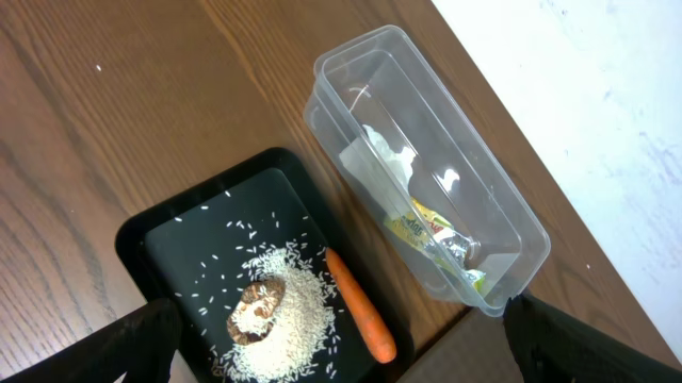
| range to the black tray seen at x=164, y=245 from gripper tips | 0.302 m |
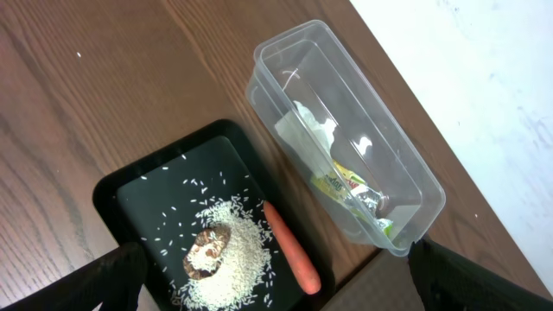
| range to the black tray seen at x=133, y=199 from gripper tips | 0.302 m |
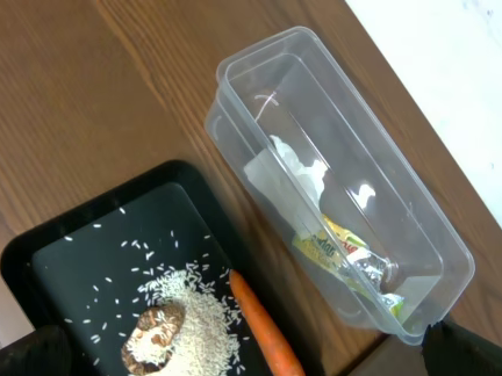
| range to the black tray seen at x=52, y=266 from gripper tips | 0.301 m |
